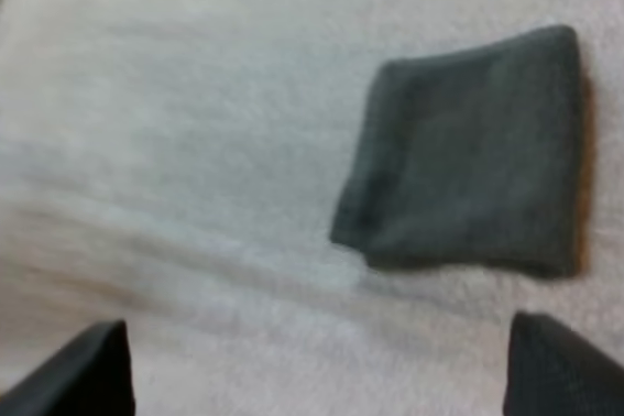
### Planning a pinch grasp on the folded towel: how wide is it? Use m. Number only.
0.149

